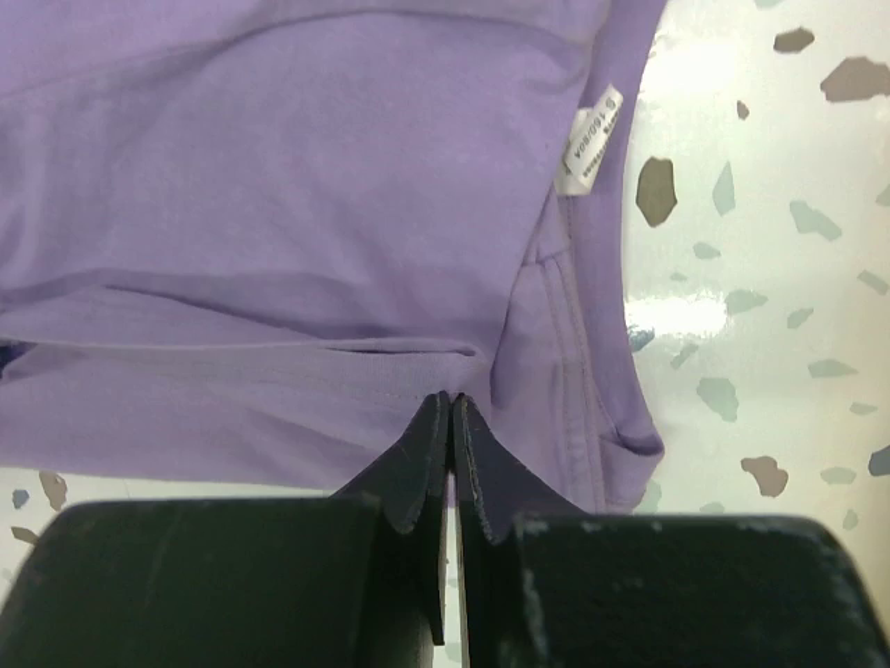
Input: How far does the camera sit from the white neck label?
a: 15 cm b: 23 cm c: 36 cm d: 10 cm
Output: a
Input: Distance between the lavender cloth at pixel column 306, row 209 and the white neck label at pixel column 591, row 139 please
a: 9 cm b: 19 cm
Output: a
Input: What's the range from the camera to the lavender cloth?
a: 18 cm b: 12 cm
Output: a
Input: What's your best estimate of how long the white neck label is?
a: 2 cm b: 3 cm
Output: b
